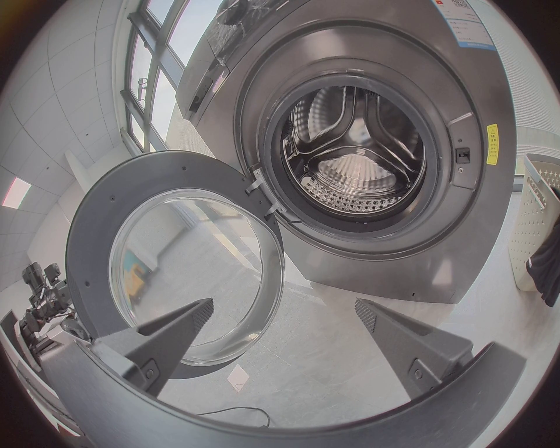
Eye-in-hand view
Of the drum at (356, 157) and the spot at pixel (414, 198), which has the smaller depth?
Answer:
spot at pixel (414, 198)
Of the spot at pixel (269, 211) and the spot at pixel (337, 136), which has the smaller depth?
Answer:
spot at pixel (269, 211)
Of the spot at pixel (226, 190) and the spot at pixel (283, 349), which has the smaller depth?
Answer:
spot at pixel (226, 190)
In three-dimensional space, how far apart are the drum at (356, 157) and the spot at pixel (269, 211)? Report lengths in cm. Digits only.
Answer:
35.0
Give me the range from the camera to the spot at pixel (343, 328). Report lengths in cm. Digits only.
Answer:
42.9
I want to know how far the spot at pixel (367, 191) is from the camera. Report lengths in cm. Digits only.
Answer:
43.3
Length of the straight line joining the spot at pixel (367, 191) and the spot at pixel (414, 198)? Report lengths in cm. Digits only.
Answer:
22.6
